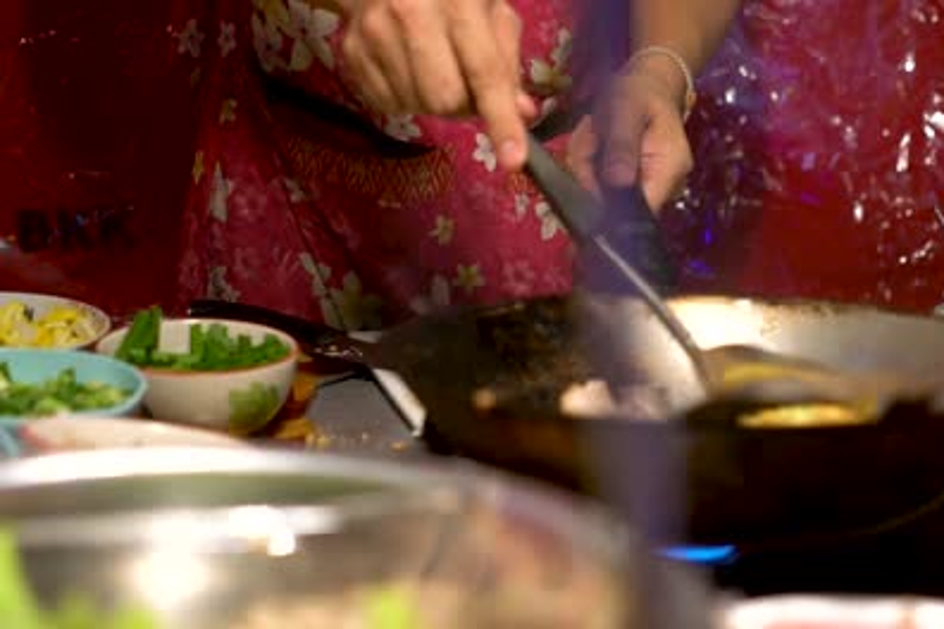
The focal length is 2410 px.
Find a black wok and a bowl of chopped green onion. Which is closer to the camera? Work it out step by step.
Black wok: pixel (702, 449), depth ≈ 112.0 cm
Bowl of chopped green onion: pixel (208, 370), depth ≈ 139.5 cm
Depths: 112.0 < 139.5
Closer to the camera: black wok
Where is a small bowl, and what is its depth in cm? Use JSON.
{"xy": [115, 434], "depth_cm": 122.3}
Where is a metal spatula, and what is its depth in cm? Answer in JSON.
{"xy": [656, 263], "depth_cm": 137.3}
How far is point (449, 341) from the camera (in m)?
1.328
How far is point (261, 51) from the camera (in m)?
1.895
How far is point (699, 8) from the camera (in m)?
1.830
